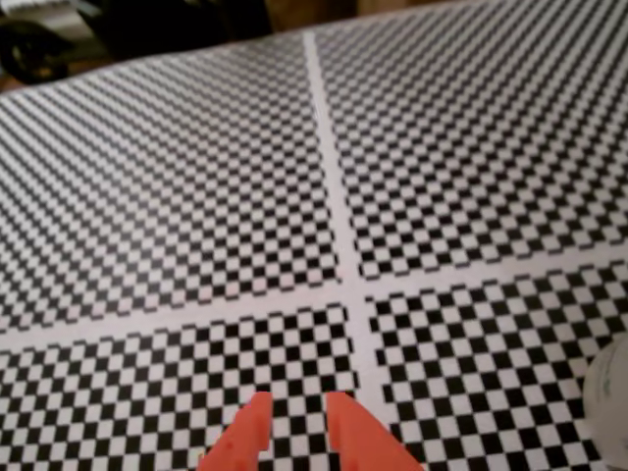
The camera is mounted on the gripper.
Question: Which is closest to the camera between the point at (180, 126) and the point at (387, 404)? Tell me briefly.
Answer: The point at (387, 404) is closer to the camera.

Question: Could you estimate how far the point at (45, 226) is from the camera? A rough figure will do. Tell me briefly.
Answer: Approximately 193 mm.

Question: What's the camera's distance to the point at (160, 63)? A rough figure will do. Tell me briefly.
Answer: Somewhere near 240 mm.

